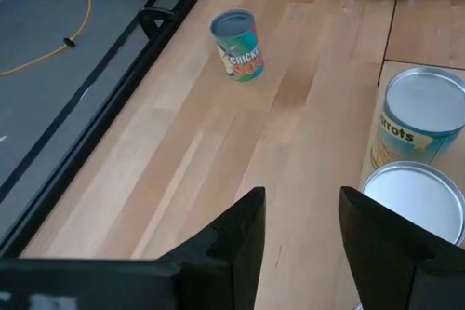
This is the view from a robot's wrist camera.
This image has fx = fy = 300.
In the pointing direction, the distance still to close between the jaws and the white-topped can at (415, 208) is 7.8 cm.
Relative to the gripper, the white-topped can at (415, 208) is on the right.
The end effector points straight at the soup can at (235, 44) after shifting 6.4 cm to the left and 4.5 cm up.
For the fingertips to be even with the soup can at (235, 44), the arm must advance 35.0 cm.
